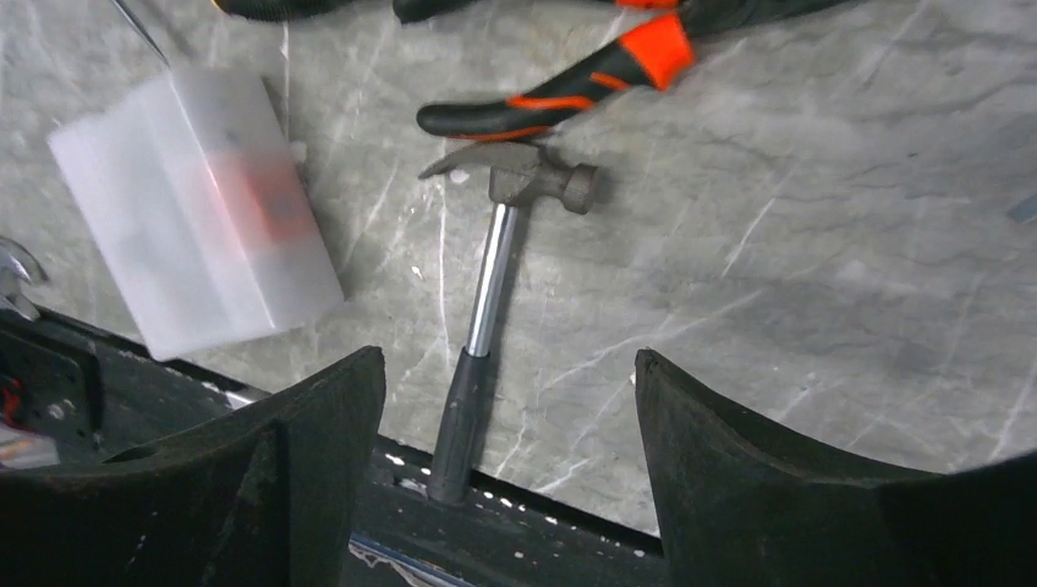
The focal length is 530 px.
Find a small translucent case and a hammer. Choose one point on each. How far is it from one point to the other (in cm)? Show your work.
Small translucent case: pixel (177, 165), depth ≈ 20.2 cm
Hammer: pixel (531, 176), depth ≈ 18.3 cm
Difference in the image plane ≈ 13.6 cm
Depth difference = 20.2 − 18.3 = 1.9 cm
Total distance = √(difference in the image plane² + depth difference²) = √(13.6² + 1.9²) = 13.7 cm
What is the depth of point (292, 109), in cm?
22.6
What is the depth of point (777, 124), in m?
0.168
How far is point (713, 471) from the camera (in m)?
0.084
